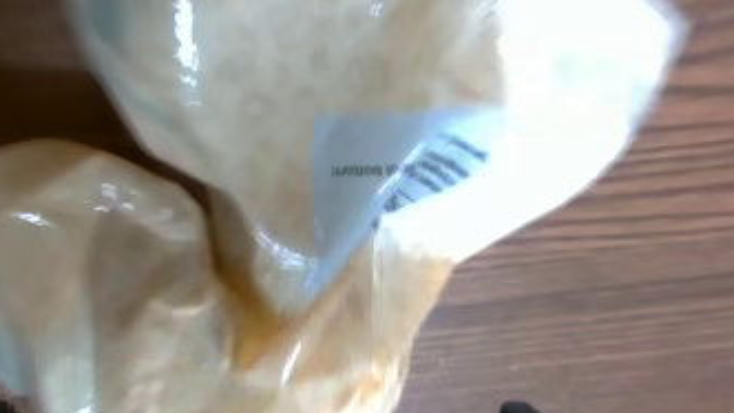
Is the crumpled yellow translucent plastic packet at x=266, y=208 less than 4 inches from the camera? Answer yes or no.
No
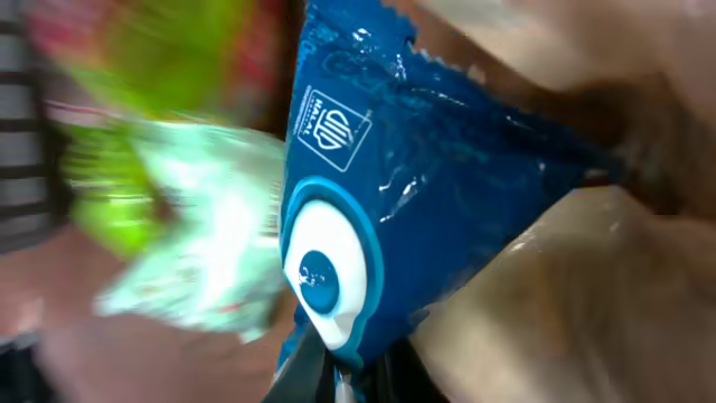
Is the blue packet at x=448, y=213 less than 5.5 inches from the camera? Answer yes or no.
Yes
